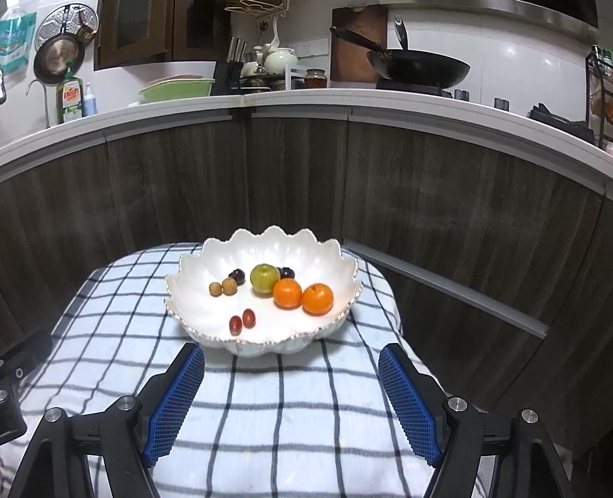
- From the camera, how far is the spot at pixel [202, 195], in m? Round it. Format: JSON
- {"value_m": 0.81}
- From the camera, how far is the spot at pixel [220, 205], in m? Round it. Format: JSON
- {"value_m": 0.87}
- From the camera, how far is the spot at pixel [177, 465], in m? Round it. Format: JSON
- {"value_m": 0.19}
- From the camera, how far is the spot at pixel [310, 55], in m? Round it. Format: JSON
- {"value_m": 1.14}
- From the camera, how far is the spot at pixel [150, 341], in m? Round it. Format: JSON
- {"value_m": 0.34}
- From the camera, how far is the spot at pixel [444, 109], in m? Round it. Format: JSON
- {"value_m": 0.44}
